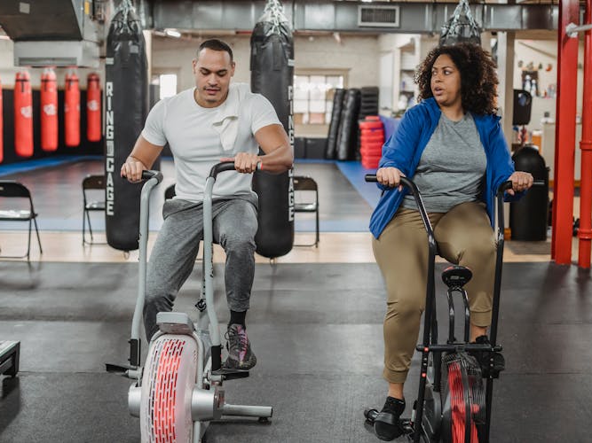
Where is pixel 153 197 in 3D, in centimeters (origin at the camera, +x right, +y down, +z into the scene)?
(-201, -35, 1174)

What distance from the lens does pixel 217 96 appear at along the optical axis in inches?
128

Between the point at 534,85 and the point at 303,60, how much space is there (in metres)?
7.63

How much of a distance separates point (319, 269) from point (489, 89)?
378cm

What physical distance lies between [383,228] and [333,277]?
11.0ft

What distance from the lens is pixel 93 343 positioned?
4.51 metres

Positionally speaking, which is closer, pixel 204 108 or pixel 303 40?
pixel 204 108

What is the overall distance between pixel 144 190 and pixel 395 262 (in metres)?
0.93

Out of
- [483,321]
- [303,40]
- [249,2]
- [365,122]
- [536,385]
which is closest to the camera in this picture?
[483,321]

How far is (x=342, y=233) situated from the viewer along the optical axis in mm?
8687

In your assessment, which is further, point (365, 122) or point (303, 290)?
point (365, 122)

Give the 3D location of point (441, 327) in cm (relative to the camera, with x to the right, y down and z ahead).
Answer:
(86, 63, 491)

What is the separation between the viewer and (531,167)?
8067mm

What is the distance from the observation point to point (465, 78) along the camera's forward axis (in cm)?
306

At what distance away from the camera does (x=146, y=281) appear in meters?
3.16

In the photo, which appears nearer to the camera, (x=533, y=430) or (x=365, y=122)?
(x=533, y=430)

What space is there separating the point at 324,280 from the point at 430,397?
3.40 metres

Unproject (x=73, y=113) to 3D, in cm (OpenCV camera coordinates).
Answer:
(-442, -214, 1643)

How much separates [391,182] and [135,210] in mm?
3397

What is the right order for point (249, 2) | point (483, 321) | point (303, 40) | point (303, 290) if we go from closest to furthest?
point (483, 321) < point (303, 290) < point (249, 2) < point (303, 40)

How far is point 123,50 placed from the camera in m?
5.72

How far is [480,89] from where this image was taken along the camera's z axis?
3.06 meters

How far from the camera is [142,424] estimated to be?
2.56m
